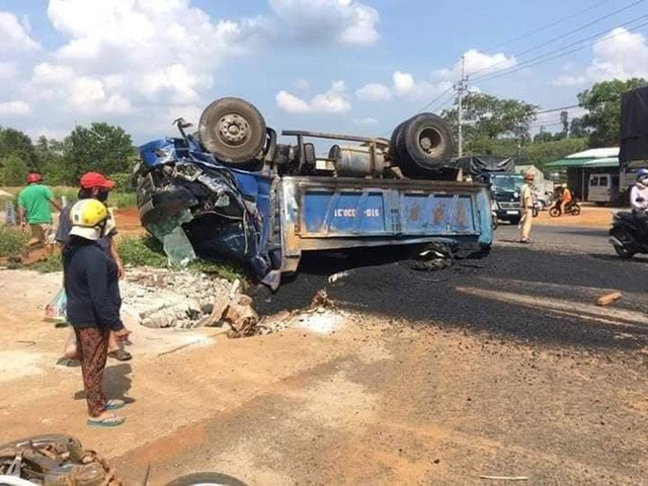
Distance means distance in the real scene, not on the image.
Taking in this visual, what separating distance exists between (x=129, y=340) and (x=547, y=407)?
3874 mm

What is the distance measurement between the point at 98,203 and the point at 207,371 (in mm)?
1899

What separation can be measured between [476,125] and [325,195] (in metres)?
53.0

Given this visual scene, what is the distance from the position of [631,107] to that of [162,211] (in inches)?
422

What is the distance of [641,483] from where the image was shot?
3383mm

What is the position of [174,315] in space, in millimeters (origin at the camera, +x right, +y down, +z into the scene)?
(-1733, 840, 7430)

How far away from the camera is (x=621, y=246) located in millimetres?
10836

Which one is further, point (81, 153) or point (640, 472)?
point (81, 153)

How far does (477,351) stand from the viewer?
19.4 feet

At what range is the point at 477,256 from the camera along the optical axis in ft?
34.6

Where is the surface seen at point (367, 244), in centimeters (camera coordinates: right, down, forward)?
(61, 2, 910)

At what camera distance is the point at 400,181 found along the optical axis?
9.35 meters

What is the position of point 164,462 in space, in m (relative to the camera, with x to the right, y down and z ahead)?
(-0.94, 1.29, 3.77)

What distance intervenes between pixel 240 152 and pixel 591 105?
4975 centimetres

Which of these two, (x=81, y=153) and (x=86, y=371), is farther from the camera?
(x=81, y=153)

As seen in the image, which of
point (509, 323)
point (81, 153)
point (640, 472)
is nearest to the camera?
point (640, 472)

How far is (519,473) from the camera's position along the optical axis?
3.53 meters

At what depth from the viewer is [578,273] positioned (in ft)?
30.3

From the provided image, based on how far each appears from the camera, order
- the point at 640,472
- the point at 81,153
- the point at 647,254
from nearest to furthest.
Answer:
the point at 640,472, the point at 647,254, the point at 81,153

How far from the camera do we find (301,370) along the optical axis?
219 inches

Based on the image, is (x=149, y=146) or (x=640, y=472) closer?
(x=640, y=472)

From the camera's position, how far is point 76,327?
4.24 meters

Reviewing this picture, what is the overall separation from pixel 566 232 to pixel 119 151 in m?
49.6
